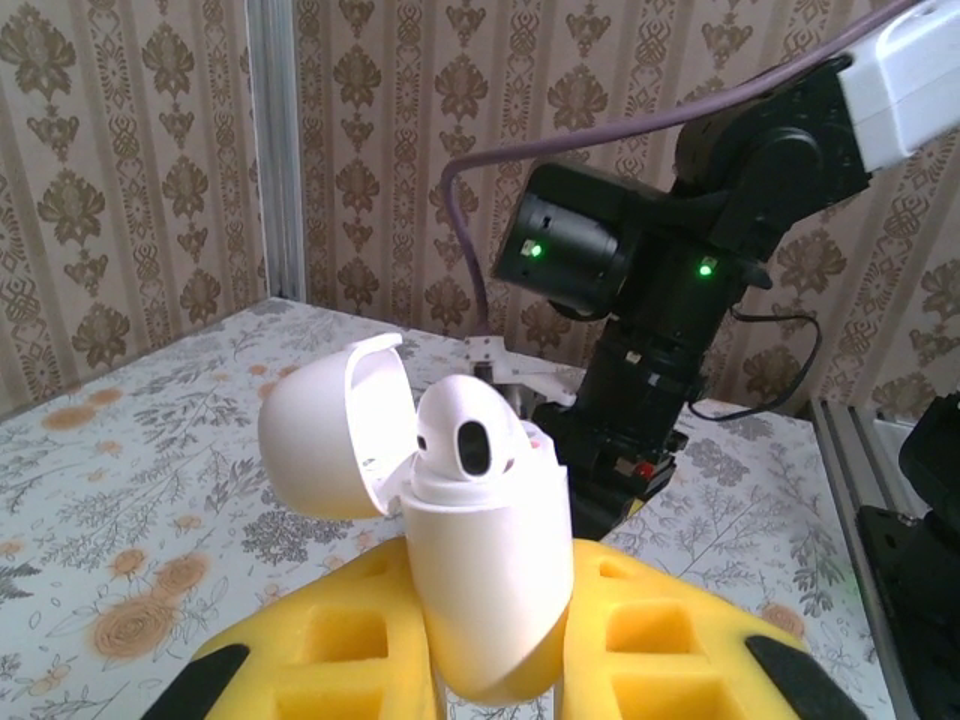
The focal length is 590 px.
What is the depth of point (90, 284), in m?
0.603
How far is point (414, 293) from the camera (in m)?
0.823
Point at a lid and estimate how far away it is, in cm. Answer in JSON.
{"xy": [333, 428], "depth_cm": 6.7}
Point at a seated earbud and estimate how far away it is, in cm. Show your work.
Position in the image: (468, 446)
Edge pixels: (426, 467), (502, 396)
Apparent size = sqrt((502 - 426)^2 + (467 - 396)^2) = 104 px
Real size ≈ 1.2 cm
Distance from the camera = focal length * real size / apparent size = 590 * 1.2 / 104 = 6.8 cm
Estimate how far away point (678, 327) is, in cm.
29.4
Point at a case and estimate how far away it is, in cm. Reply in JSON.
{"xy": [488, 578], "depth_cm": 6.6}
